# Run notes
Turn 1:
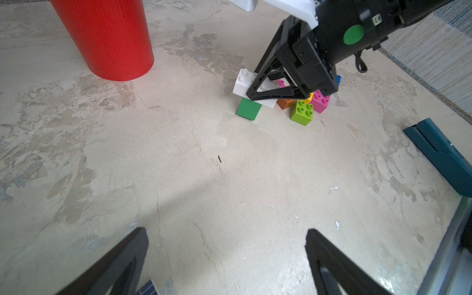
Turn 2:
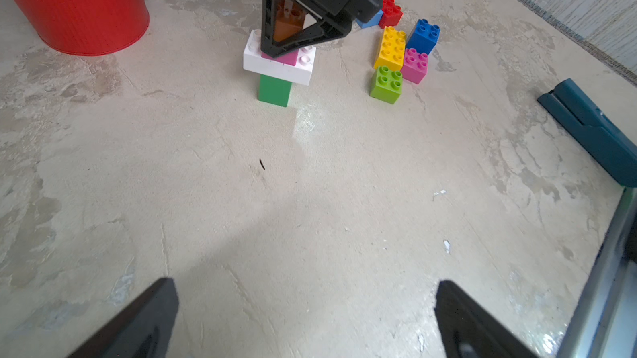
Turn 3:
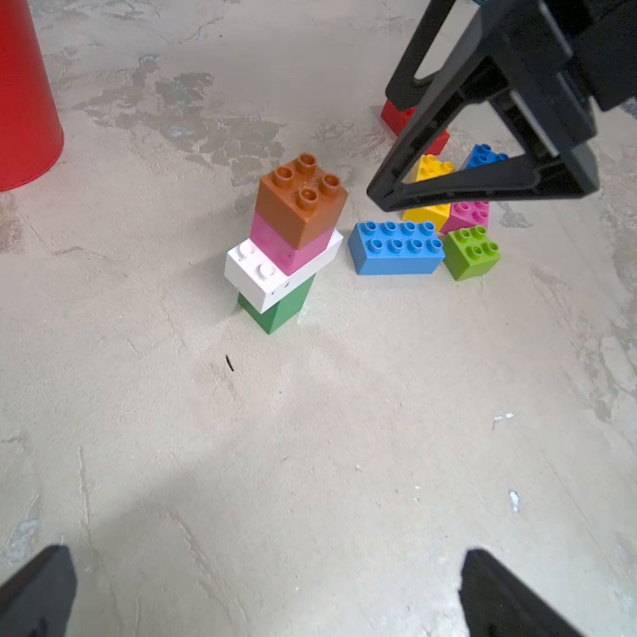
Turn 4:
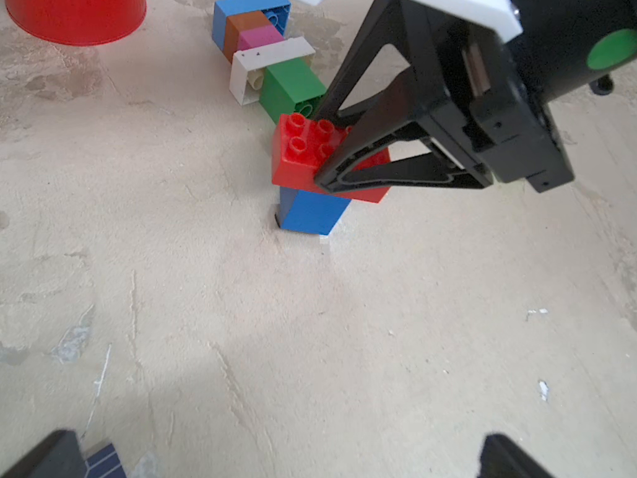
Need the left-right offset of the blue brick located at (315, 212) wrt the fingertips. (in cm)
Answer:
1.6 to the right
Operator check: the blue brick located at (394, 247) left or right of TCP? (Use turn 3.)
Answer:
right
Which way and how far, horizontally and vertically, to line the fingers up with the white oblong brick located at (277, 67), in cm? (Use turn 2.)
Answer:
3.1 to the left / 3.2 up
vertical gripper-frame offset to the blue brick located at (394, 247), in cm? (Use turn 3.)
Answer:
1.3 up
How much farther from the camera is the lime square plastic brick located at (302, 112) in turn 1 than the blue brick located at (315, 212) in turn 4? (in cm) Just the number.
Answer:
4.2
